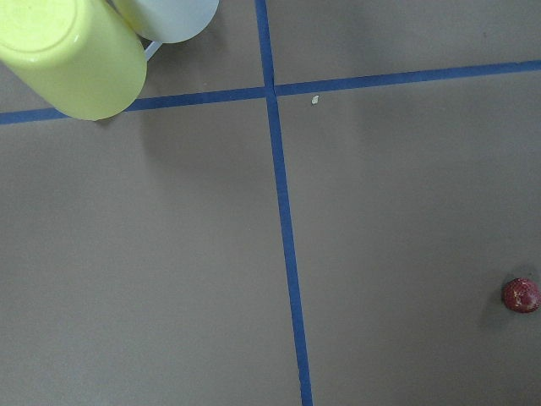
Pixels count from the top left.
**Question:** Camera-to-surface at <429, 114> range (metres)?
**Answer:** 0.359 meters.

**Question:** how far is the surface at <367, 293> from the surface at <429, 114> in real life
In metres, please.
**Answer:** That's roughly 0.173 meters.

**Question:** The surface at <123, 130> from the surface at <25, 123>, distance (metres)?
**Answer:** About 0.083 meters apart.

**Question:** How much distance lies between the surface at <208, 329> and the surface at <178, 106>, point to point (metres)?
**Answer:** Around 0.198 meters.

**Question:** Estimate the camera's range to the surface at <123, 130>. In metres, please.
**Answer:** Maybe 0.343 meters.

